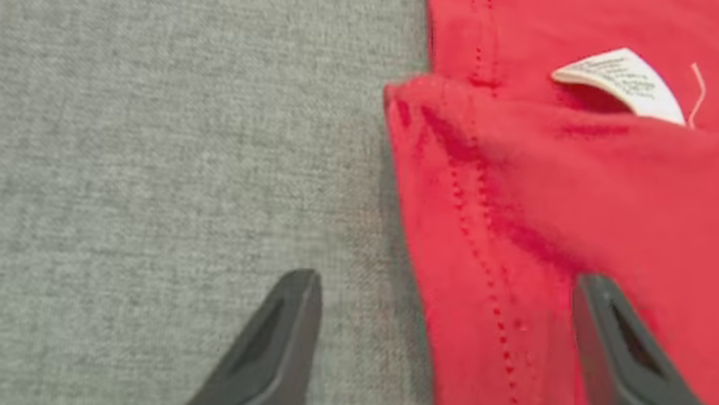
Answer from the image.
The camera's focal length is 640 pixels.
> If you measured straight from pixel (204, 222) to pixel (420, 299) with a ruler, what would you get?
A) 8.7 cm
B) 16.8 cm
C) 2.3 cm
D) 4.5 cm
D)
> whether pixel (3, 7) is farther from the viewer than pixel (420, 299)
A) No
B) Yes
B)
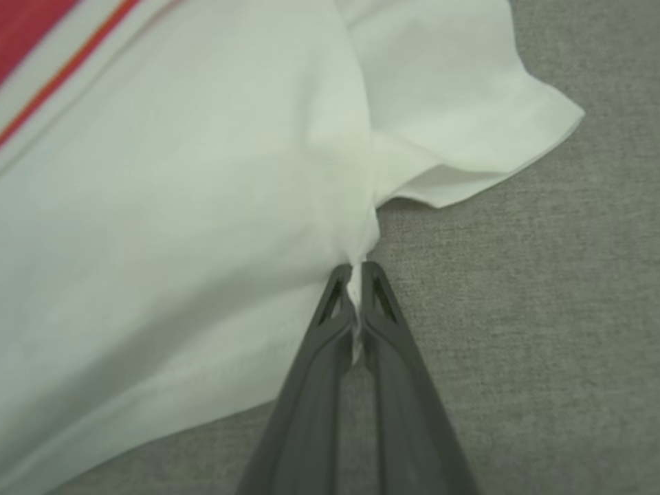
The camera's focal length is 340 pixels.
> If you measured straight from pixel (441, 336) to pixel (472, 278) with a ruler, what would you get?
1.9 cm
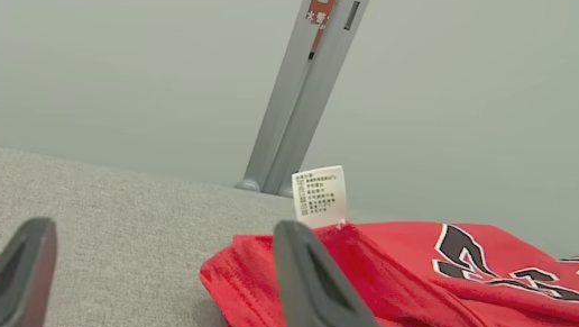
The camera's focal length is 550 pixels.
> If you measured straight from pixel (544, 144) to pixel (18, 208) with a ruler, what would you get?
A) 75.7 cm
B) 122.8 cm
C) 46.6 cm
A)
